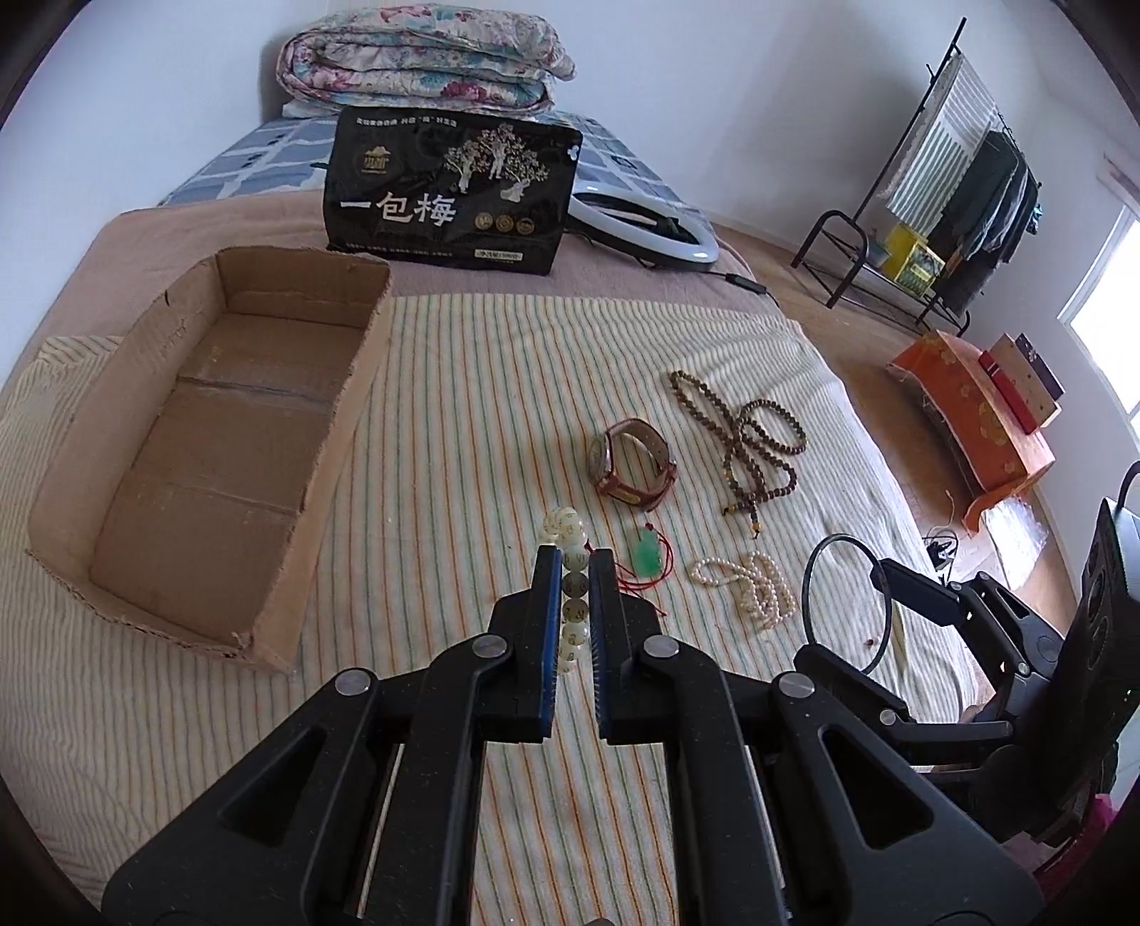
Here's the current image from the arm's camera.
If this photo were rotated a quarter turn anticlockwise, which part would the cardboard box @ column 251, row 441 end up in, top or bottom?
Bottom
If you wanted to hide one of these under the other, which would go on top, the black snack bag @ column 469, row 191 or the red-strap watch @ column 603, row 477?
The black snack bag
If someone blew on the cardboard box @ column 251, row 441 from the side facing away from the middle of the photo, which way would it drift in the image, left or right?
Right
